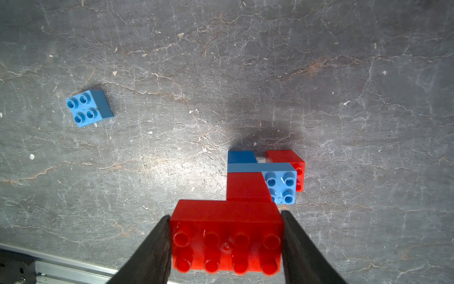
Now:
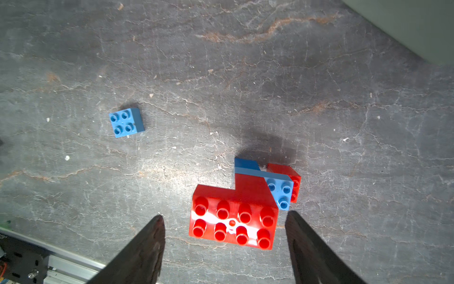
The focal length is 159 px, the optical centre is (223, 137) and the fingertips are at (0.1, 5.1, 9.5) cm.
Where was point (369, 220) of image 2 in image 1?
[375, 192]
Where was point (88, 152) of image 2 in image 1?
[54, 147]
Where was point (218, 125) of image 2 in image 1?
[197, 101]
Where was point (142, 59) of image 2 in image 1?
[97, 29]
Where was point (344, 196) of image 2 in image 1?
[346, 168]
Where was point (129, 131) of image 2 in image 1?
[91, 118]
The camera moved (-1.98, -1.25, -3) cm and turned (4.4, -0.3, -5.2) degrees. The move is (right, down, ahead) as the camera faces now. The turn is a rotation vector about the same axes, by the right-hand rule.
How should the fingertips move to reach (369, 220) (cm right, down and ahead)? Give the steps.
In image 1: (375, 192)
Lens distortion: small
Without the rotation = (375, 192) rotated by (-4.4, 0.3, 5.2) degrees = (375, 221)
Shift in x = 375 - 369 = 6 px, too small to triangulate
Estimated depth ≈ 23.1 cm
Right of the camera ≈ 21.4 cm
Down from the camera ≈ 11.3 cm
From the fingertips = (right, down, depth) - fingertips = (21.4, 11.3, 23.1) - (0.1, 5.1, 9.5) = (21.3, 6.2, 13.6) cm
Would closing now pinch that exact spot? no
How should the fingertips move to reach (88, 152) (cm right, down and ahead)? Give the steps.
In image 1: (54, 147)
Lens distortion: small
Without the rotation = (54, 147) rotated by (-4.4, 0.3, 5.2) degrees = (54, 144)
Shift in x = 54 - 88 = -34 px
Pixels from centre = 54 - 223 = -169 px
Depth = (focal length * move right - pixels from centre * move ahead) / shift = (159 * (-1.98) - (-169) * (-3)) / (-34) = (-314.82 - 507) / (-34) = -821.82 / (-34) = 24.2 cm
Right of the camera ≈ -20.7 cm
Down from the camera ≈ 2.1 cm
From the fingertips = (right, down, depth) - fingertips = (-20.7, 2.1, 24.2) - (0.1, 5.1, 9.5) = (-20.8, -3.0, 14.7) cm
Would closing now pinch that exact spot? no
